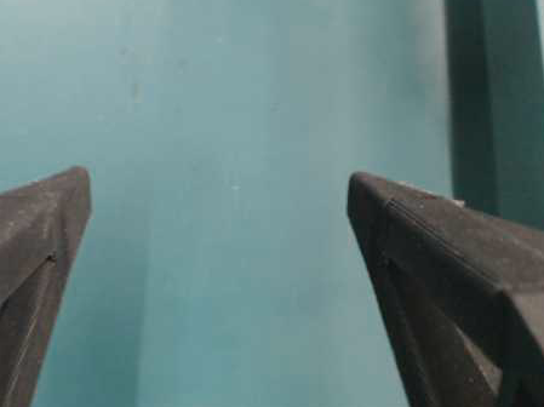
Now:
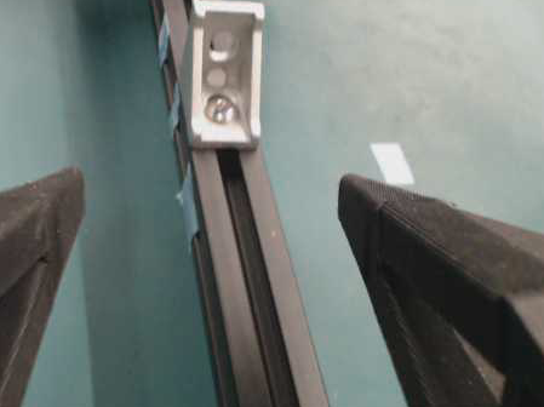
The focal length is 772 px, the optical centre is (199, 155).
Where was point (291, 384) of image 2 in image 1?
out of view
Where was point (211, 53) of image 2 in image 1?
out of view
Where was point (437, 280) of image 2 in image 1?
on the gripper
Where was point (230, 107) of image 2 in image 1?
out of view
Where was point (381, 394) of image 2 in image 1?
out of view
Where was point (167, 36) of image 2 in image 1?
out of view
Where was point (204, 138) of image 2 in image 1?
out of view
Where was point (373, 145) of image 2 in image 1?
out of view
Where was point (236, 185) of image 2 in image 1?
out of view
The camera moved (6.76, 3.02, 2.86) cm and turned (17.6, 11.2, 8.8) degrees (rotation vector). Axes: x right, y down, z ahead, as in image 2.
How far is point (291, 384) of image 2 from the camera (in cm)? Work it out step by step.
Match in image 1: out of view, so can't triangulate
Estimated depth: about 16.3 cm
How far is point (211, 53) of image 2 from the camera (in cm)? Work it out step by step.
Match in image 1: out of view, so can't triangulate
Estimated depth: about 21.2 cm
